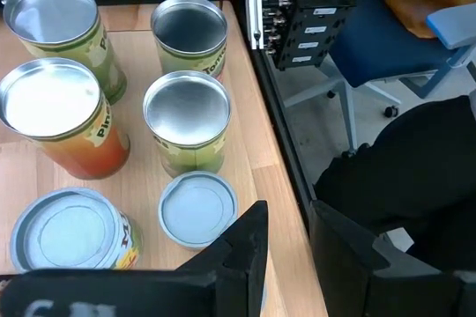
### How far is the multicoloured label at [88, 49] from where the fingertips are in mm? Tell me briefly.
234 millimetres in a straight line.

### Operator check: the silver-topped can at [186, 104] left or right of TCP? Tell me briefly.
Going by the photo, left.

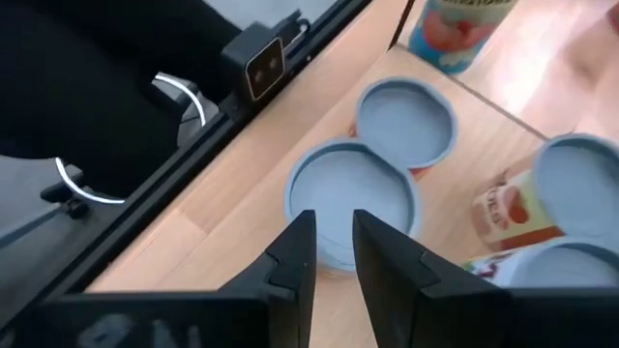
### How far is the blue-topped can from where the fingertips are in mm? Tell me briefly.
228 millimetres in a straight line.

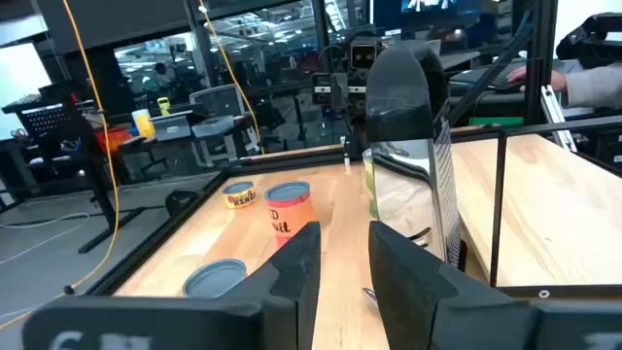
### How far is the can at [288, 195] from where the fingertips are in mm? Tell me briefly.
334 millimetres in a straight line.

